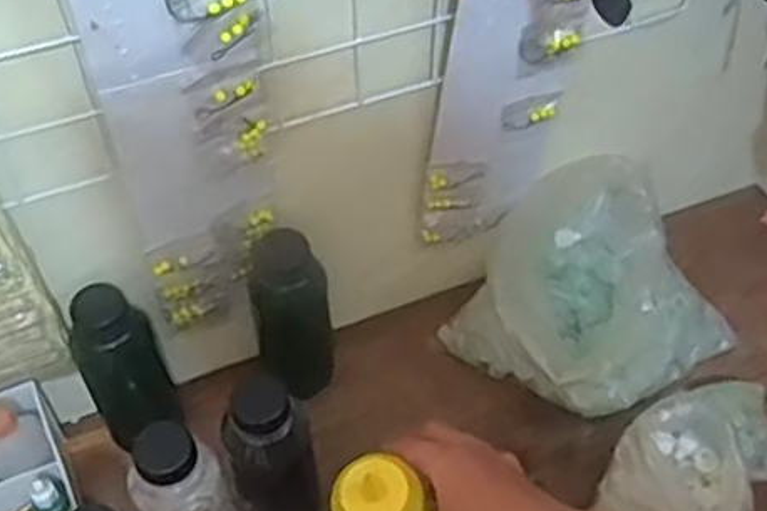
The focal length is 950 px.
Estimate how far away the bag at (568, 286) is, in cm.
81.9
